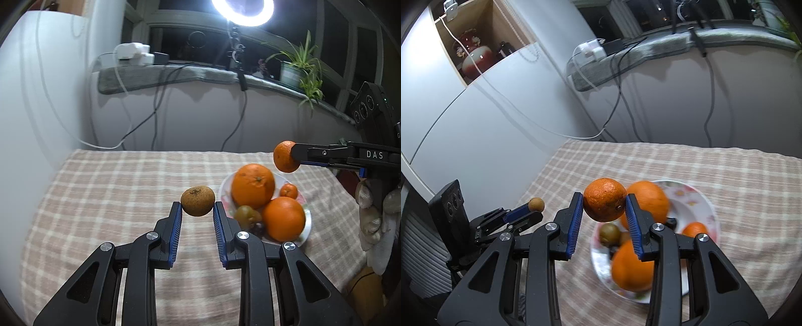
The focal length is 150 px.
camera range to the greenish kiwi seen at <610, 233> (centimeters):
19.2
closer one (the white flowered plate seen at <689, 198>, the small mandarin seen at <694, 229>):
small mandarin
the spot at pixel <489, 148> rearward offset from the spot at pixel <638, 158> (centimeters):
5.6
